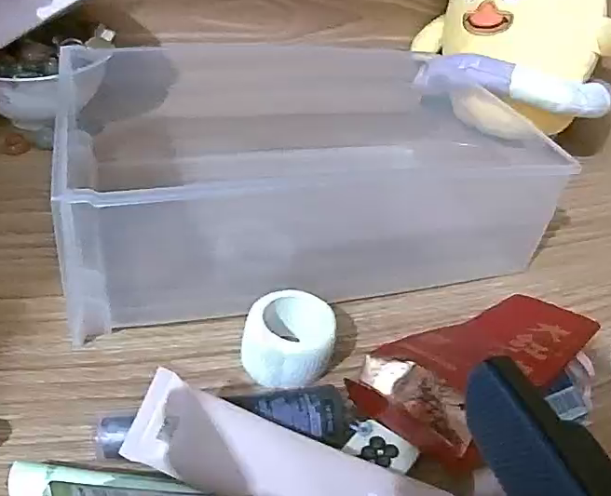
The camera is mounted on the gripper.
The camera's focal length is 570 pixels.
Input: Pixel (440, 29) nearer to the lens than pixel (502, 308)?
Output: No.
Input: depth from camera for pixel (236, 439)
(Unit: centimeters) No need to be exact. Number only.
Output: 18
Input: please estimate depth for pixel (420, 358)
(Unit: centimeters) No need to be exact. Number only.
Output: 21
Input: Pixel (103, 212) is how far from the camera? (Unit: centimeters) No need to be exact. Number only.
Output: 20
Input: Less than 14 centimetres from the camera: is that where pixel (27, 43) is?
Output: No.
Input: Depth estimate for pixel (374, 68), please. (Unit: centimeters) No need to be exact. Number only.
Output: 38
